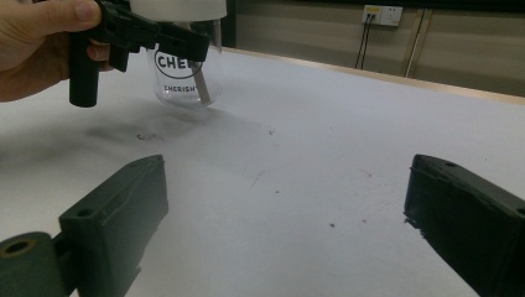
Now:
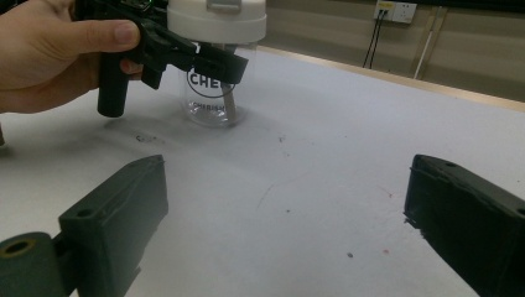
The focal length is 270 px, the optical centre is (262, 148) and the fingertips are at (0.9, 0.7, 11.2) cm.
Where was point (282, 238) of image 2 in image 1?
[275, 222]
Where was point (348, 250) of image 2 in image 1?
[341, 236]
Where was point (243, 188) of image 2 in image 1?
[235, 176]
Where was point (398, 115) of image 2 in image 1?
[383, 109]
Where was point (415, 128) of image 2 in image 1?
[400, 119]
